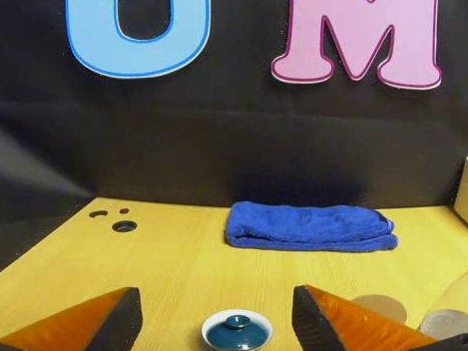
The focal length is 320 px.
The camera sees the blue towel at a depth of 64.7 centimetres.
